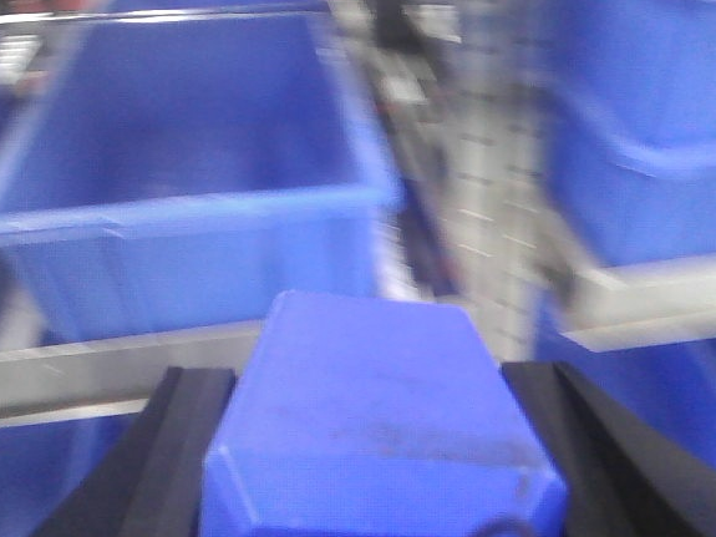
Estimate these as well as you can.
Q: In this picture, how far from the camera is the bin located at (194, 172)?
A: I'd estimate 901 millimeters.
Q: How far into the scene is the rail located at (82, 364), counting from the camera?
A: Somewhere near 624 millimeters.
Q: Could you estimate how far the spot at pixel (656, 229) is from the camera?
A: Around 633 millimeters.
